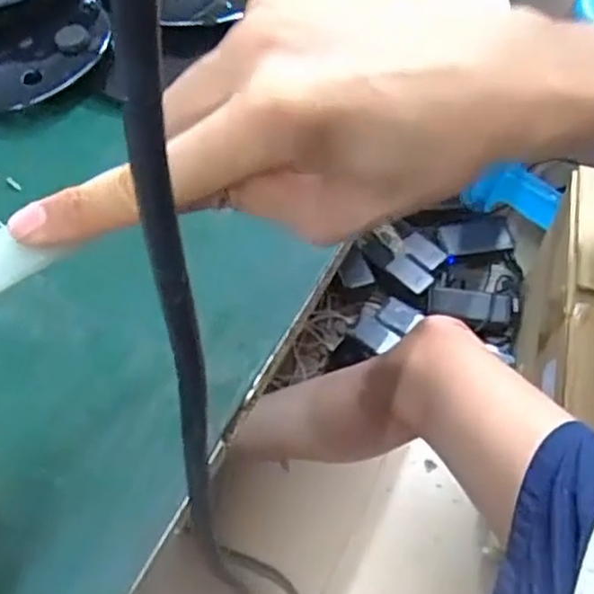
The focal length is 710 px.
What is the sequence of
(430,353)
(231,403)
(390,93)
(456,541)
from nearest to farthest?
(390,93) < (231,403) < (430,353) < (456,541)

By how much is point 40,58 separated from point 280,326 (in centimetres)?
21.2

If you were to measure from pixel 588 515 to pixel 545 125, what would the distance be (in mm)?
432

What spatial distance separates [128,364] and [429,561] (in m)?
0.821

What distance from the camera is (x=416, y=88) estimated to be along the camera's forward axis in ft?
0.643

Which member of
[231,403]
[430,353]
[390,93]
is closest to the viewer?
[390,93]

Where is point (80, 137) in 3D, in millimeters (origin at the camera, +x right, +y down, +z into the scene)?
(-117, -87, 376)

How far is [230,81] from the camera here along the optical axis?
7.68 inches

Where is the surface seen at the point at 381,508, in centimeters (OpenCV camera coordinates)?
(11.6, 28.8, 103.7)

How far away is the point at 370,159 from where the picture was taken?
194 mm

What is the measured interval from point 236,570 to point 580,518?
51.7cm

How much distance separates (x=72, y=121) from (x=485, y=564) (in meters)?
0.821

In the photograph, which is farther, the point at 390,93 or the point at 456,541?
the point at 456,541

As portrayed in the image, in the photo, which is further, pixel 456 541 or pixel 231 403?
pixel 456 541

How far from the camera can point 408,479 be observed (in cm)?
104.6

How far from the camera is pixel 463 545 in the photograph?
3.366 feet

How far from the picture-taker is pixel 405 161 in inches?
7.86

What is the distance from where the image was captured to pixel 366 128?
187 mm

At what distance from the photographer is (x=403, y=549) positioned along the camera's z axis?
1.022m

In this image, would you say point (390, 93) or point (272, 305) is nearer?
point (390, 93)

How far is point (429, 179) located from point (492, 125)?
0.084 feet

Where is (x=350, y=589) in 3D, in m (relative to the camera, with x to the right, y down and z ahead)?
(0.068, 0.381, 0.996)

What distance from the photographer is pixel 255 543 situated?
99.6 cm
